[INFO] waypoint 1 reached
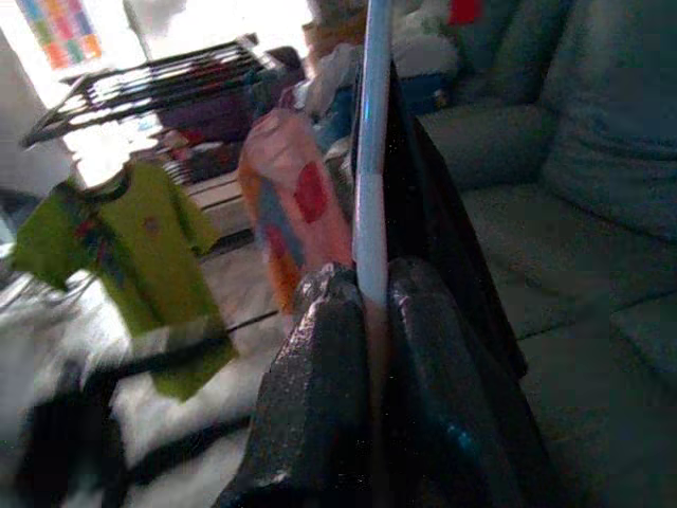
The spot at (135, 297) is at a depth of 84.8 centimetres.
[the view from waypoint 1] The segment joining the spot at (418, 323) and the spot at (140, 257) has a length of 88.8 centimetres.
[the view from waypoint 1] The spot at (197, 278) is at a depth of 97.3 centimetres.
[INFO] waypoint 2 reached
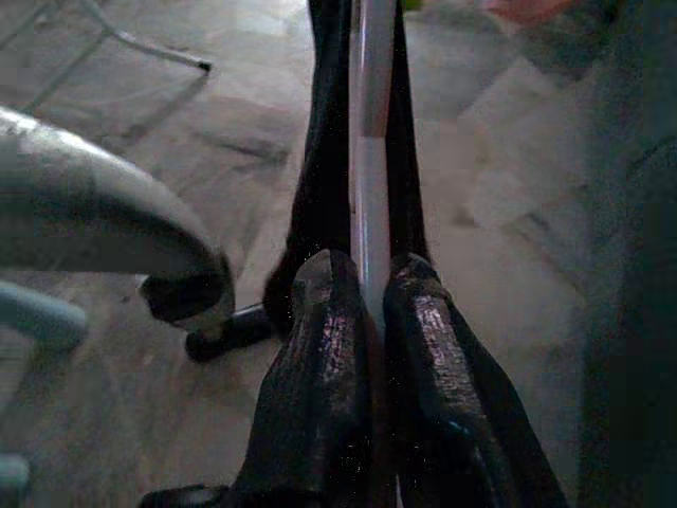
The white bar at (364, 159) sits 10.4 centimetres from the camera.
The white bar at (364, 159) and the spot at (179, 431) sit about 67.2 centimetres from each other.
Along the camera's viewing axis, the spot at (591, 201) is 87.3 centimetres out.
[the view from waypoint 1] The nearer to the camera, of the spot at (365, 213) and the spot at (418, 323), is the spot at (418, 323).
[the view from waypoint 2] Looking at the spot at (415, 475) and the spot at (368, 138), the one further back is the spot at (368, 138).
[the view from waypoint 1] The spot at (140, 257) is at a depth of 85.5 centimetres.
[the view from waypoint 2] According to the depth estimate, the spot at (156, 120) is 97.2 centimetres from the camera.
